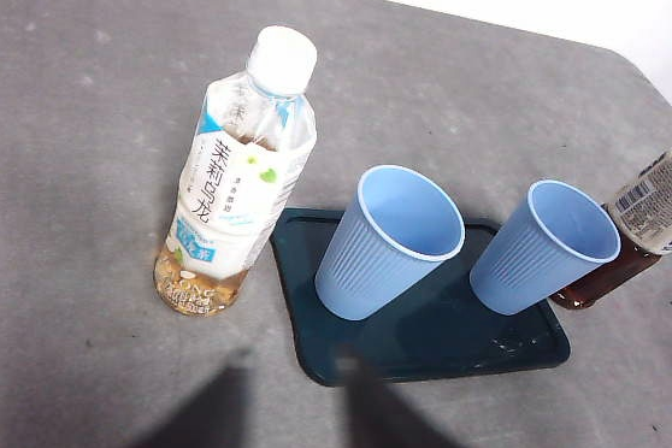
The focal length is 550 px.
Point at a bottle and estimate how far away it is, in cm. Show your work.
Location: (255, 131)
Opposite edges: (189, 156), (291, 188)
Span in pixels = √((291 - 189)² + (188 - 156)²) = 107 px
True span ≈ 5.8 cm
Distance from the camera = focal length · true span / span in pixels = 550 · 5.8 / 107 = 29.8 cm
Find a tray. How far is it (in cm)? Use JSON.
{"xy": [435, 332], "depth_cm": 45.6}
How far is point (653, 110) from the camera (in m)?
0.93
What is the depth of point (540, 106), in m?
0.79
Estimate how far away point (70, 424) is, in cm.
32.0
